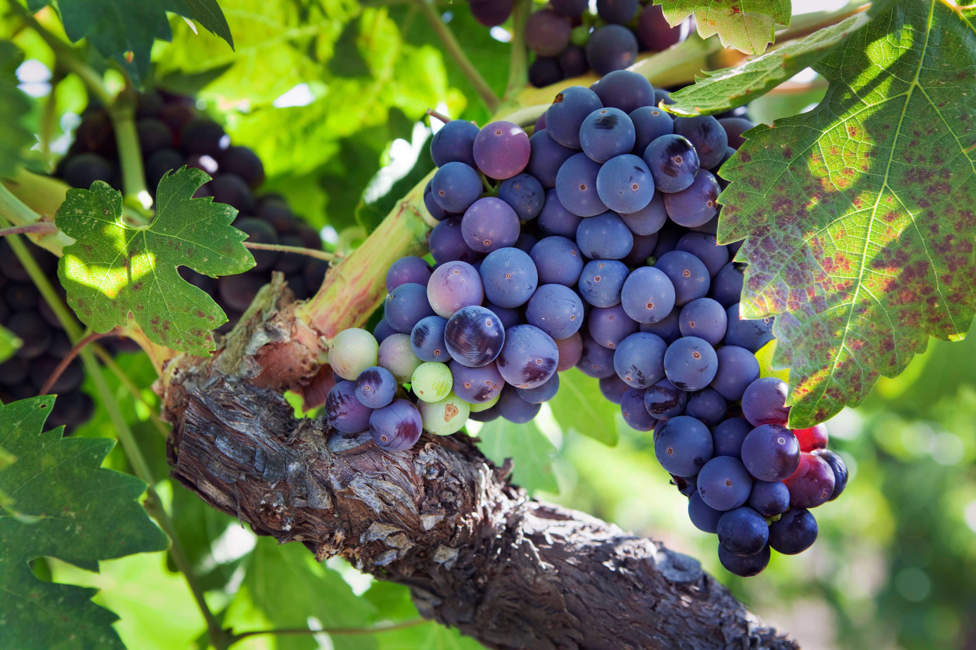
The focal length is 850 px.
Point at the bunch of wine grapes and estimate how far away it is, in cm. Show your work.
Pixel: (226, 186)
Opposite edges: (96, 108), (320, 284)
Span in pixels = √((320 − 96)² + (284 − 108)²) = 285 px
Physical span ≈ 10.2 cm
Distance = focal length × physical span / span in pixels = 850 × 10.2 / 285 = 30.4 cm
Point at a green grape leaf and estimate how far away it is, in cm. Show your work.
Pixel: (760, 72)
Opposite edges: (669, 111), (868, 20)
Span in pixels = √((868 − 669)² + (111 − 20)²) = 219 px
Physical span ≈ 4.6 cm
Distance = focal length × physical span / span in pixels = 850 × 4.6 / 219 = 17.9 cm
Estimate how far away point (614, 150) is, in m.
0.19
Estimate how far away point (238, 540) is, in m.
0.32
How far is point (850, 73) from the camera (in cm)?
19.2
